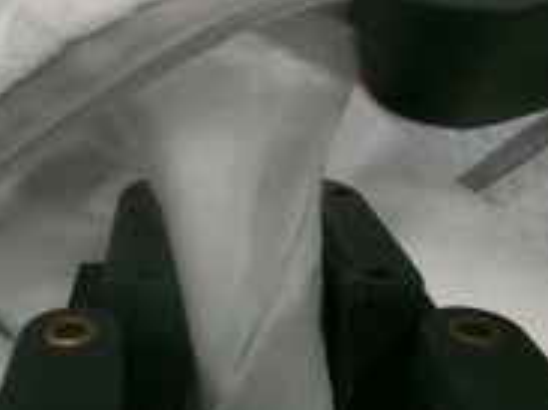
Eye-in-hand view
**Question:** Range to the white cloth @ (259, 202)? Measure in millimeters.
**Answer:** 77 mm

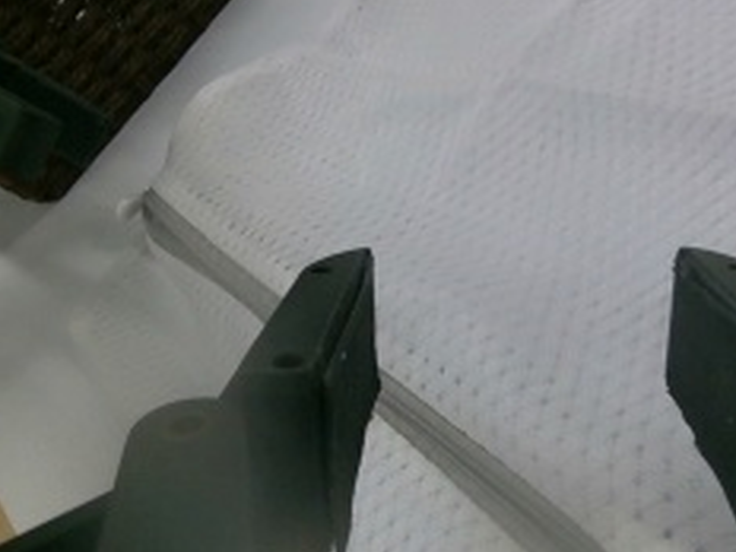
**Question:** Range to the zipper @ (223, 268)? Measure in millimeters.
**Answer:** 282 mm

